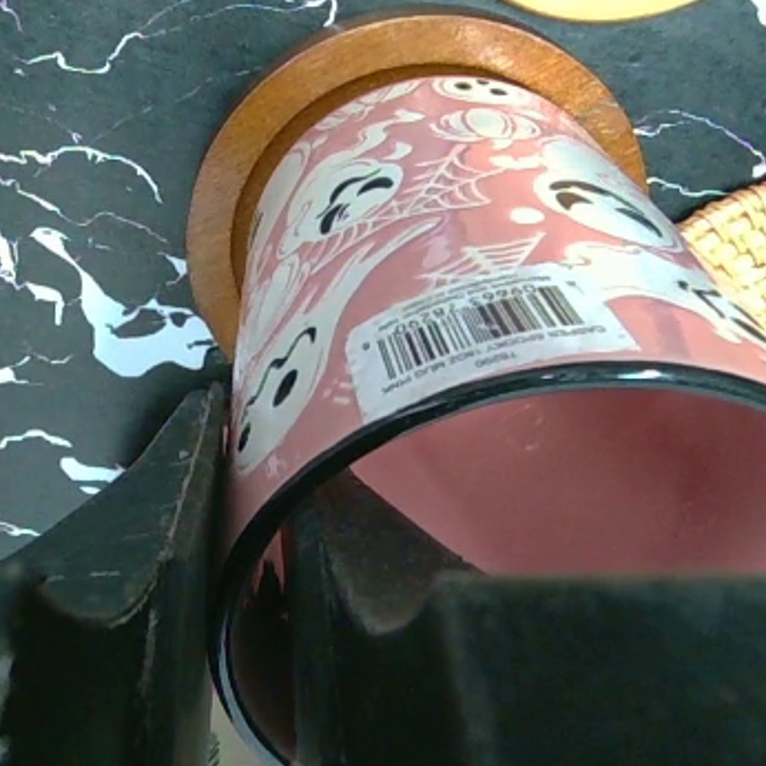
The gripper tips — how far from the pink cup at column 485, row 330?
2.4 inches
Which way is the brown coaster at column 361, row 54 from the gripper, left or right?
Right
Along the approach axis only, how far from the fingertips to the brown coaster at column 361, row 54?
3.1 inches
